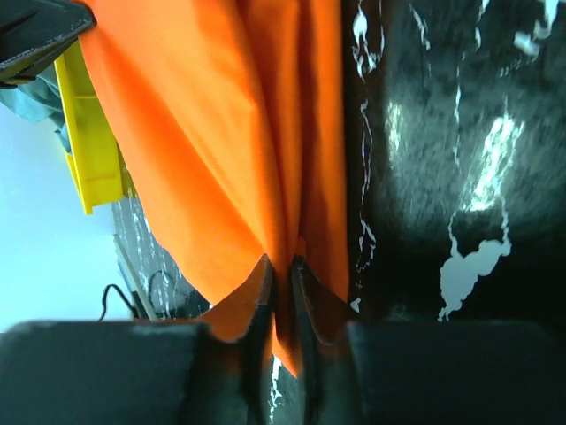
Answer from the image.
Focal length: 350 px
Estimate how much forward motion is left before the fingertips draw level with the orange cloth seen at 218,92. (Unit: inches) ~2.1 inches
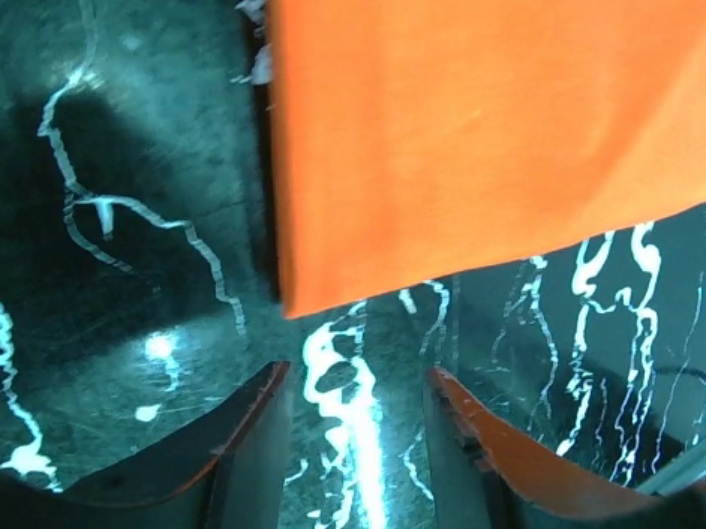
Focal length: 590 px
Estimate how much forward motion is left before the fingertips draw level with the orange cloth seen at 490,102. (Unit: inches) ~2.9 inches
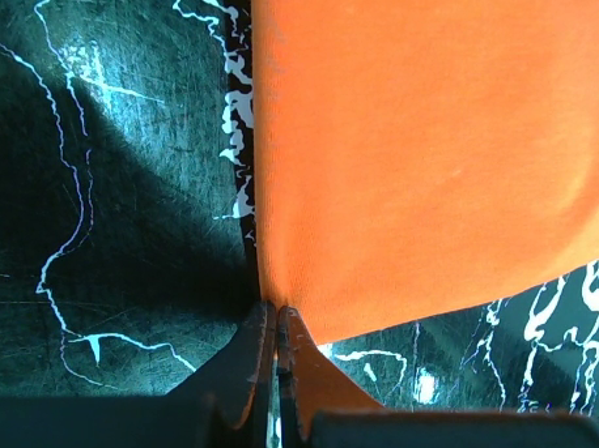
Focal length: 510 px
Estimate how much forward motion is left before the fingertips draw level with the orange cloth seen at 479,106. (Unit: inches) ~2.0 inches
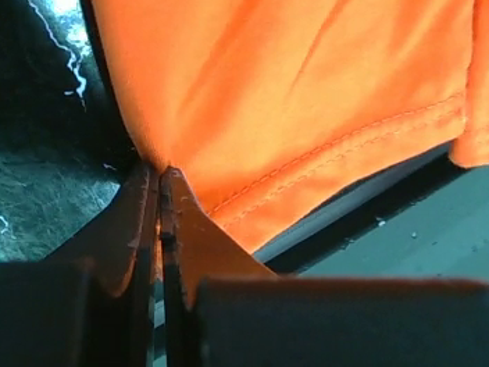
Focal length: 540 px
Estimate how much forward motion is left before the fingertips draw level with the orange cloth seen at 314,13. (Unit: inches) ~1.2 inches
